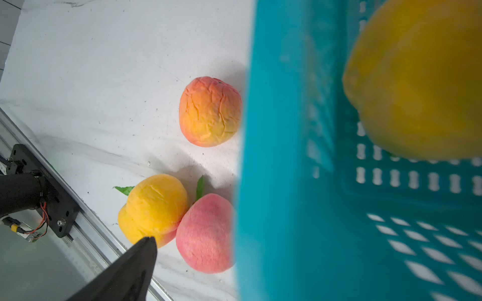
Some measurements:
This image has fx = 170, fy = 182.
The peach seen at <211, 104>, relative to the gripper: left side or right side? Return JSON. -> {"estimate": "left"}
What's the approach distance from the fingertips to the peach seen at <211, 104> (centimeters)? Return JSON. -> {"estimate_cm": 9.4}
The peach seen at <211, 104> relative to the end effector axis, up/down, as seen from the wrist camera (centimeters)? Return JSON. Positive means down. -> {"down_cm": -5.3}
